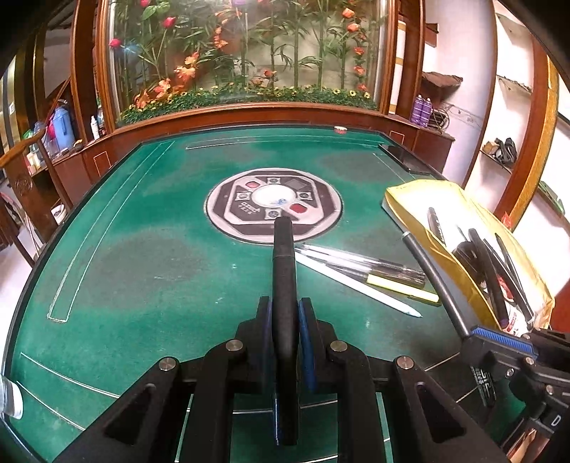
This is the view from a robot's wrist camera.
the thick black marker seen at column 283, row 281 to the green table seen at column 143, row 256 straight line (cm) = 19.2
direct distance point column 211, row 283–point column 159, row 208 (cm) = 17.4
range offset the green table seen at column 143, row 256 behind the thick black marker seen at column 283, row 281 (cm) = 9.6
farther-by point column 211, row 283 vs point column 317, row 429 (cm) = 8.9
further back: point column 297, row 187 or point column 137, row 262 = point column 297, row 187
viewer distance to point column 119, row 221 (cm) = 27.0
point column 313, row 211 observed depth (cm) = 28.7
range to point column 159, row 208 (cm) = 29.1
